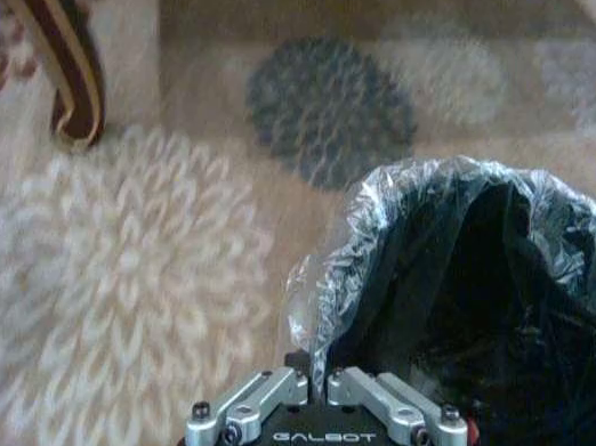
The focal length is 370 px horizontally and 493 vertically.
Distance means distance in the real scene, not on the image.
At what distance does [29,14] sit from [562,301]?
63.2cm

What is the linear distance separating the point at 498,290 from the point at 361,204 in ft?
0.393

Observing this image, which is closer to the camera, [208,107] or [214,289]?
[214,289]

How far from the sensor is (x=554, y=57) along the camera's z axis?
3.311ft

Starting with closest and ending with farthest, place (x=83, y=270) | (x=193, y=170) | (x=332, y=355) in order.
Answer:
(x=332, y=355) < (x=83, y=270) < (x=193, y=170)

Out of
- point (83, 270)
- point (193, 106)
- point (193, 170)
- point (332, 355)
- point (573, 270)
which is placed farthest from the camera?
point (193, 106)

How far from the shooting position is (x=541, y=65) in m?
0.984

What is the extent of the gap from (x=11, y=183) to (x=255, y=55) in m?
0.495

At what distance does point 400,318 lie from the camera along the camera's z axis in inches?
9.32

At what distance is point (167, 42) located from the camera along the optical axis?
80.5 cm

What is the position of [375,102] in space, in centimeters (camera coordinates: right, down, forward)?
(16.9, -19.9, 81.9)

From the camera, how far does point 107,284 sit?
1.772ft

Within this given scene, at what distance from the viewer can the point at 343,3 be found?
979mm

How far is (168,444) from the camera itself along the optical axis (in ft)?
1.503

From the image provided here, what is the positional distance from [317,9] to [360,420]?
3.048 feet

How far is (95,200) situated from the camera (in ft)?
1.976

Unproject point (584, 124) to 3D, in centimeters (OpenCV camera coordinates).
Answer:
(68.4, -17.6, 89.4)

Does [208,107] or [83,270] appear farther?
[208,107]

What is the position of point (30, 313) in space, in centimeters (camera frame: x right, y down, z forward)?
(-37.3, 9.4, 50.5)

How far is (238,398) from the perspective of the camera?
14.4 cm

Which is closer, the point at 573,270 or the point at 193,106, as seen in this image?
the point at 573,270

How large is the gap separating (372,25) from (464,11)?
0.980ft

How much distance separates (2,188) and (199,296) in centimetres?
34.8
